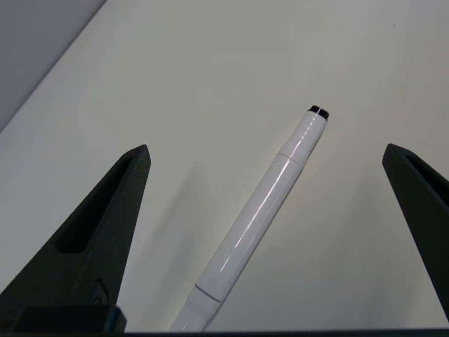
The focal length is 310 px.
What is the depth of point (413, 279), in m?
0.17
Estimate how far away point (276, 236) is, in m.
0.17
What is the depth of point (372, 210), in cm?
17.6
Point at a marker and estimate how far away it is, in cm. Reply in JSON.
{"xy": [266, 202], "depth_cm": 18.0}
